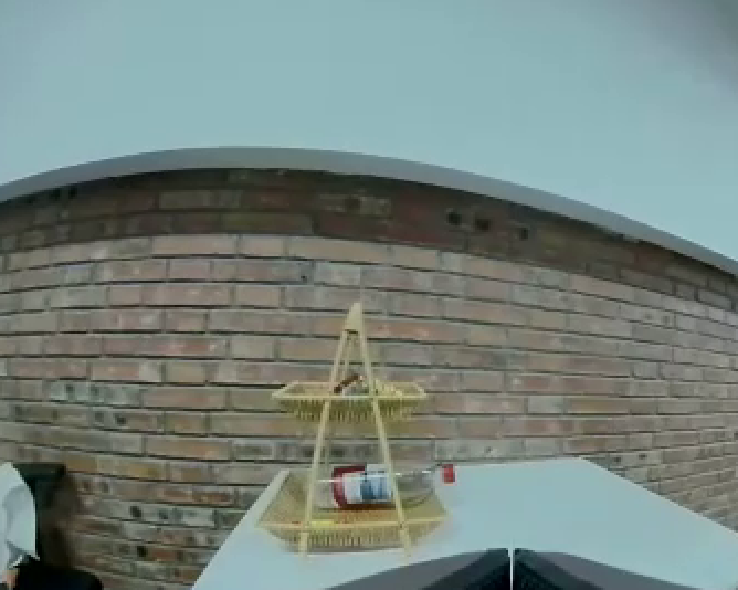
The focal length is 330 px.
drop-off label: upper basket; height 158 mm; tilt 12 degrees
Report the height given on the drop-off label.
The height given is 158 mm.

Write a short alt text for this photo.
A two-tier woven rack holding a bottle stands on a white table in front of a brick wall.

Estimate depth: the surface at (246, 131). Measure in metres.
around 0.769 meters

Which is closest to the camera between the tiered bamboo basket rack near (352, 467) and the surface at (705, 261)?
the tiered bamboo basket rack near (352, 467)

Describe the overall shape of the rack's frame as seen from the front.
tall, narrow triangle

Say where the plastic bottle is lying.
in the rack's lower basket

